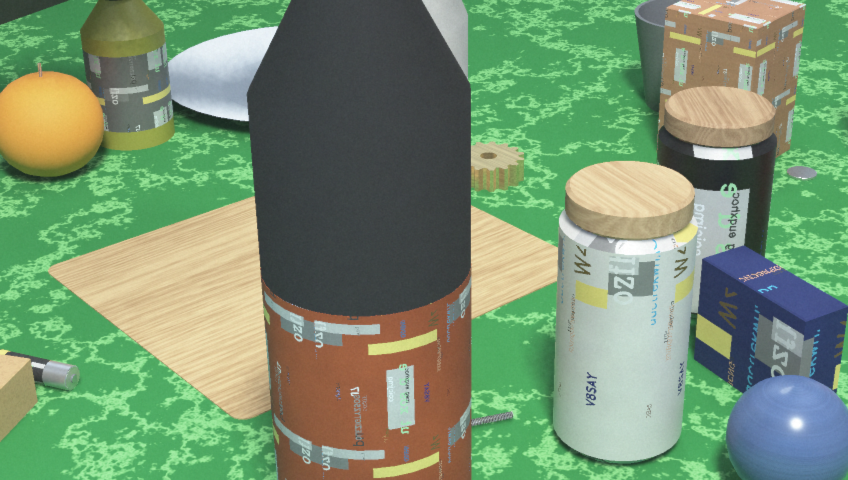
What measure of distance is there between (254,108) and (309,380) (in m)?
0.11

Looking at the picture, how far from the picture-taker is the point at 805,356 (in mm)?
725

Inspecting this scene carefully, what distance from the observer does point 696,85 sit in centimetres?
102.1

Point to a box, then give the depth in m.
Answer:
[765, 322], 0.742 m

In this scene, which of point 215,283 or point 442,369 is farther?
point 215,283

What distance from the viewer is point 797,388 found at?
0.67 metres

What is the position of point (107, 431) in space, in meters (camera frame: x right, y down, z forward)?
(-0.169, 0.102, 0.753)

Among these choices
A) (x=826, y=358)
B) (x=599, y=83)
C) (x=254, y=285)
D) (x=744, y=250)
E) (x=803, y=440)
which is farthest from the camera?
(x=599, y=83)

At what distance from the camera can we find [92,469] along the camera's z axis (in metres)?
0.72

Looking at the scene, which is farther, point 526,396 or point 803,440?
point 526,396

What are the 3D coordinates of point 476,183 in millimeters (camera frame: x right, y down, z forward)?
(38, -41, 1010)

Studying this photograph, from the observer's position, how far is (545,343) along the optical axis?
2.708 ft

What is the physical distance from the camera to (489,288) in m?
0.88

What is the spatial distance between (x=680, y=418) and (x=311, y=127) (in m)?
0.30

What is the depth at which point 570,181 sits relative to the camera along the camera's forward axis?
684 mm

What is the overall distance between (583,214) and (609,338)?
0.209 ft

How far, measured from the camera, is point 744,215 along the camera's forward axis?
2.660 feet

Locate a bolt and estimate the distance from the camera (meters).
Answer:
(492,418), 0.751 meters

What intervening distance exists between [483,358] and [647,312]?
6.31 inches
